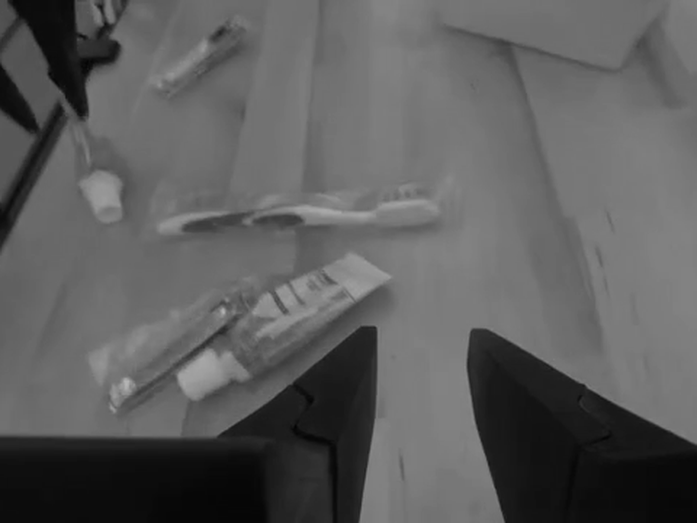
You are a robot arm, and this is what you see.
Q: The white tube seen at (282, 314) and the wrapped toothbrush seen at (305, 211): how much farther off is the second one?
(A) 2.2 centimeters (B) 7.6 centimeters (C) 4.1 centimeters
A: C
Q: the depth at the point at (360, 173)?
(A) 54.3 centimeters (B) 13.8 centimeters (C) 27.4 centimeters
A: C
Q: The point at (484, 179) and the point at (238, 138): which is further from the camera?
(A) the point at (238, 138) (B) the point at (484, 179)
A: A
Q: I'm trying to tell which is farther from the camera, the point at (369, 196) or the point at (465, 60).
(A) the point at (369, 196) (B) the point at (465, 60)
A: B
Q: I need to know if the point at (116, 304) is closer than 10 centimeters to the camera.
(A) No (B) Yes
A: A
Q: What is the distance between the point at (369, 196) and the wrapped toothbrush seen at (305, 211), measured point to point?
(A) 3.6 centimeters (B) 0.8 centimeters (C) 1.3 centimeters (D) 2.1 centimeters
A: A
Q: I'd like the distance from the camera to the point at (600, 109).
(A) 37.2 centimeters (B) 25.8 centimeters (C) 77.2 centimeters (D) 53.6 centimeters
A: B
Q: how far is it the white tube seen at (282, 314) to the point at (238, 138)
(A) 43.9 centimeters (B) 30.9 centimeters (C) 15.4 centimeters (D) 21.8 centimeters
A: C
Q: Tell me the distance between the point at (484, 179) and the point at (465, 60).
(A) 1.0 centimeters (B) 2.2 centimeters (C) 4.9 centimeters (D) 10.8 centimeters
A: D
